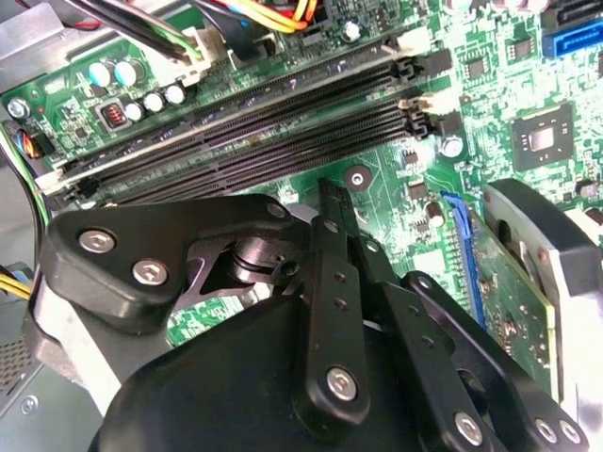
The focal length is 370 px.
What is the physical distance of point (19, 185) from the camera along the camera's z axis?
0.18 meters

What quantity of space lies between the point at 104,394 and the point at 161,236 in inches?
1.31

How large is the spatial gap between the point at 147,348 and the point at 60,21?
13.7 centimetres

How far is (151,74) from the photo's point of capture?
140 mm

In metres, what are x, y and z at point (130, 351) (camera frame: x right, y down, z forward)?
(-0.033, 0.024, 0.071)

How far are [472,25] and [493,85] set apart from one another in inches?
0.89

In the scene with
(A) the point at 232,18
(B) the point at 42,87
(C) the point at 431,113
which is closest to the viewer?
(A) the point at 232,18

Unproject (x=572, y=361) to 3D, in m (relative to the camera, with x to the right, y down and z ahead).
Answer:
(0.075, 0.038, 0.102)

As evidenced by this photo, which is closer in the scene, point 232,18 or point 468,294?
point 232,18

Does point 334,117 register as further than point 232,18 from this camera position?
Yes

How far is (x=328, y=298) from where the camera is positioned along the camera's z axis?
0.275ft

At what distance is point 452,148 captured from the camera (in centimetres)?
14.6

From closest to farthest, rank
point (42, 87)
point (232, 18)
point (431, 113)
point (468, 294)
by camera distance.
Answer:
point (232, 18), point (431, 113), point (42, 87), point (468, 294)

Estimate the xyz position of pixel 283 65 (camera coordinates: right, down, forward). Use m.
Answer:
(-0.007, -0.059, 0.137)

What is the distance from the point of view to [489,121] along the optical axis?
0.469 ft

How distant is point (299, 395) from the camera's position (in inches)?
2.49

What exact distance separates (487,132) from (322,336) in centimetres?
11.6

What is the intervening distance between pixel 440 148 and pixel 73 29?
0.496ft

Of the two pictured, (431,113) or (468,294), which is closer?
(431,113)

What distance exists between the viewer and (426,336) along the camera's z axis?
87mm

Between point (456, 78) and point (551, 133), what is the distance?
0.04 m

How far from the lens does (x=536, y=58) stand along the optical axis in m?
0.13

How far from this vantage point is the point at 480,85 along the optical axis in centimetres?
13.7
